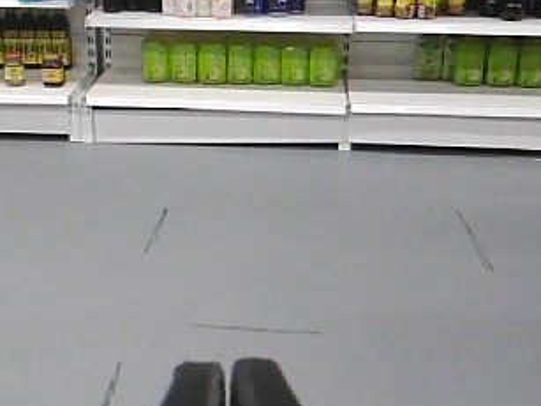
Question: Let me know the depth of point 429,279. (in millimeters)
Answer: Roughly 2123 millimeters

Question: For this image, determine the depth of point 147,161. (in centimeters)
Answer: Roughly 279.2 centimeters

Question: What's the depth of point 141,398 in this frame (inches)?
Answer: Roughly 65.0 inches

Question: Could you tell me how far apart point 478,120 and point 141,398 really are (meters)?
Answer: Roughly 1.665 meters

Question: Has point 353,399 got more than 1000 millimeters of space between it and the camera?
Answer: Yes

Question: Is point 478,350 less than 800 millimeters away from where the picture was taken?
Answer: No

